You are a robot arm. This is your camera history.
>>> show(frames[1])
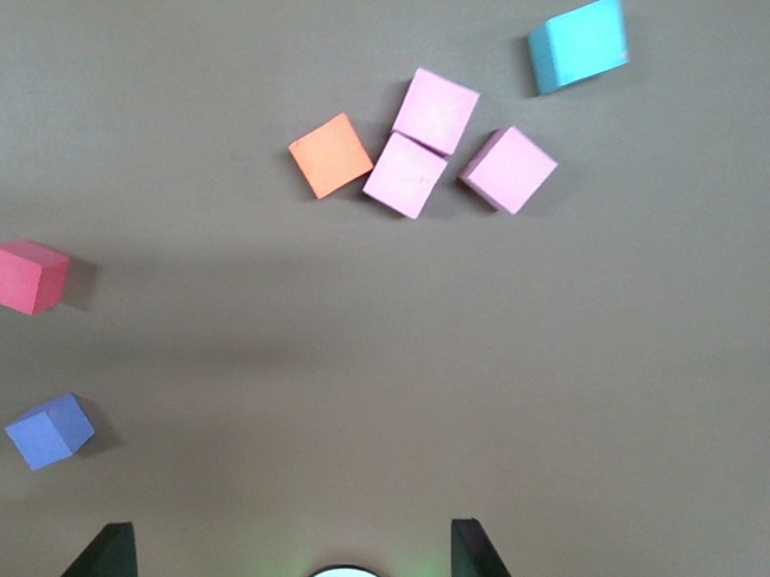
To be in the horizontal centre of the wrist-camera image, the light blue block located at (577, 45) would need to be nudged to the left.
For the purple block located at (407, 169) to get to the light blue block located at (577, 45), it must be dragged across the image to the right.
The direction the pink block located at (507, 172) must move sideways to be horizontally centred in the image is left.
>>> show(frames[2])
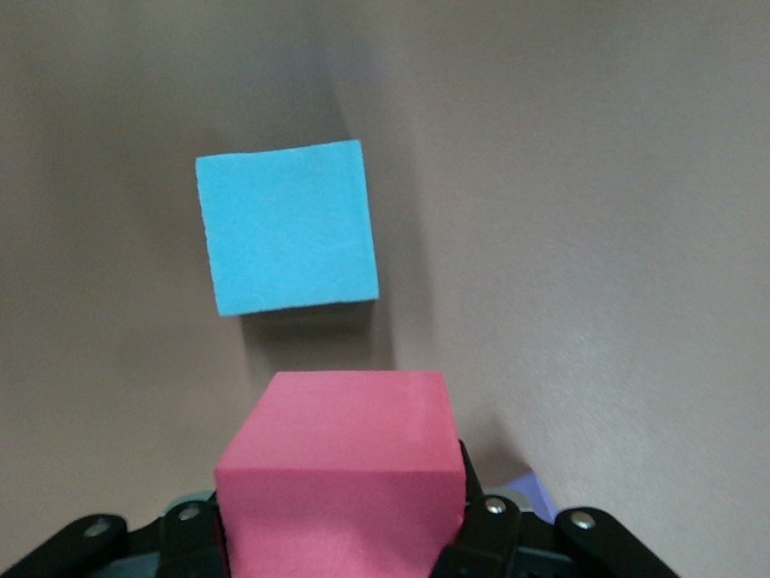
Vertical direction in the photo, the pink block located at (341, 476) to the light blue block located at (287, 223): up.
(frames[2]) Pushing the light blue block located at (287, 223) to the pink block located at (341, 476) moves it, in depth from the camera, closer
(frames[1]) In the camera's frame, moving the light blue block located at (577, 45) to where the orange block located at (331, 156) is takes 22.1 centimeters to the left, 8.6 centimeters down and 4.4 centimeters forward.
